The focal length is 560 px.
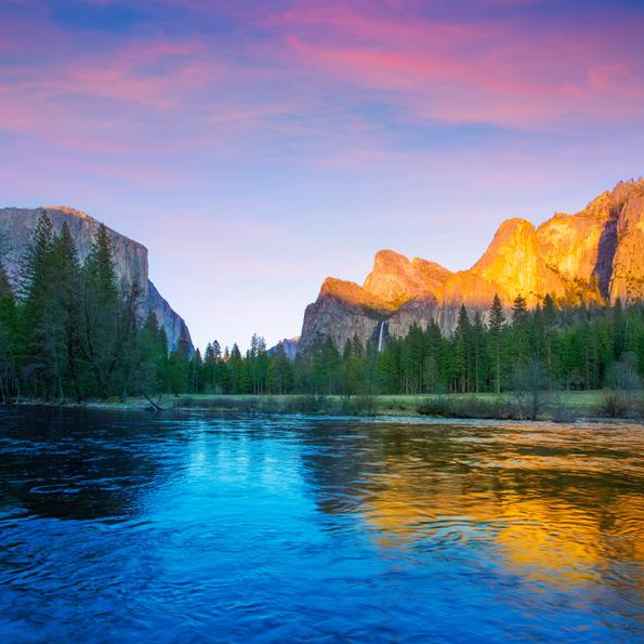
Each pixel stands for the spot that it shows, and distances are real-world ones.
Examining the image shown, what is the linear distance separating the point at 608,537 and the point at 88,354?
64380mm

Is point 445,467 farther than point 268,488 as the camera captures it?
Yes

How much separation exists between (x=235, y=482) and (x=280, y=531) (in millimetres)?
6441

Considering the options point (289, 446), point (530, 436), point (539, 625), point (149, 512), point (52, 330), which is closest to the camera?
point (539, 625)

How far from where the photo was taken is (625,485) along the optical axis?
59.0 feet

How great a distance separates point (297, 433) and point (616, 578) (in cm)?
2728

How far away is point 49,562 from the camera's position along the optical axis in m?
9.89

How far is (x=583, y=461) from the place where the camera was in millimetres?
23573

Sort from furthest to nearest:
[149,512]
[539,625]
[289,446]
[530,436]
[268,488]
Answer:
1. [530,436]
2. [289,446]
3. [268,488]
4. [149,512]
5. [539,625]

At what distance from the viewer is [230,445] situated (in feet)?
94.8

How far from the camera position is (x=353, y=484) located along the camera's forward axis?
18.1 meters

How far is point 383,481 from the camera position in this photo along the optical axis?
1857 cm

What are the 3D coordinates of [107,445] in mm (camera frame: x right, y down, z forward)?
(-10345, 5962, 27116)

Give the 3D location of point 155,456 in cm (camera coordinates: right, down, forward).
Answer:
(-707, 570, 2385)

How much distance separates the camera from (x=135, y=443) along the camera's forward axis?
93.1 ft

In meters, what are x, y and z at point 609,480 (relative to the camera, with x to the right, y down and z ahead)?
(9.72, 5.34, 19.00)

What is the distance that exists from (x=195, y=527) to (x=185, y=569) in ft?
9.61

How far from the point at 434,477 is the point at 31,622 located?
1426 centimetres

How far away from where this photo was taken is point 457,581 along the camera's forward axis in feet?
30.6

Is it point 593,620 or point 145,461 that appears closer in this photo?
point 593,620

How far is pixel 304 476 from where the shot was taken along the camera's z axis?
19.6 metres

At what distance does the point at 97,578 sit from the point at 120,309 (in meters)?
73.0

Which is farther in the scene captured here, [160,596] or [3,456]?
[3,456]
